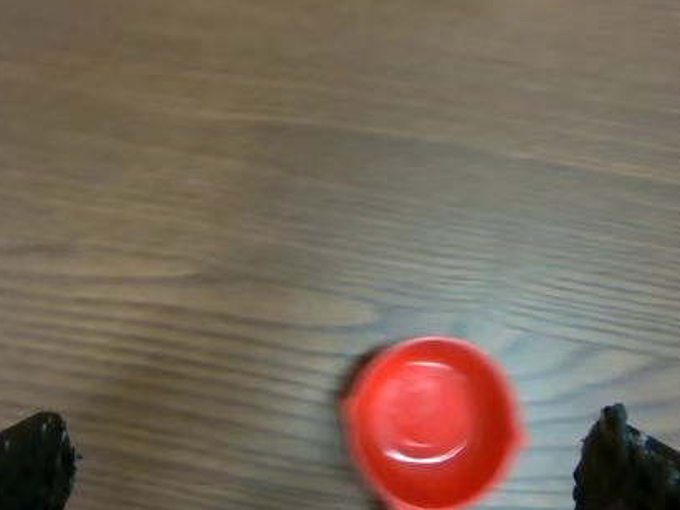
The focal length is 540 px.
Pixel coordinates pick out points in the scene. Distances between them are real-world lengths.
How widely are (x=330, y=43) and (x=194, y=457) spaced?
0.218m

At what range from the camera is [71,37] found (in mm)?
286

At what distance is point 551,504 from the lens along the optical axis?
0.226m

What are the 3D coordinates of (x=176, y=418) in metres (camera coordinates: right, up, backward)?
(-0.070, -0.070, -0.230)

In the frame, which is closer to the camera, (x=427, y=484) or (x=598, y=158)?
(x=427, y=484)

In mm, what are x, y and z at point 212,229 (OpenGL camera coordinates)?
(-61, 12, -257)

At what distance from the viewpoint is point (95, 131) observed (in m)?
0.269

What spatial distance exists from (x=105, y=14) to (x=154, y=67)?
0.149ft

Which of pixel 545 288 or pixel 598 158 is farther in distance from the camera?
pixel 598 158

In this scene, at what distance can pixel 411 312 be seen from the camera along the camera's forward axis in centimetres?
24.8

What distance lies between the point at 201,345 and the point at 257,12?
0.601 ft

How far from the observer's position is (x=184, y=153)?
0.879 feet

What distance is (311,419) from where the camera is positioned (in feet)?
0.763

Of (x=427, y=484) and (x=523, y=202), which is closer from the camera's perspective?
(x=427, y=484)

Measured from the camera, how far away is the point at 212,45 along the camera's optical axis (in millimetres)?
288

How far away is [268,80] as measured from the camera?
283 millimetres

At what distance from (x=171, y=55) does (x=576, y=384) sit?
260mm
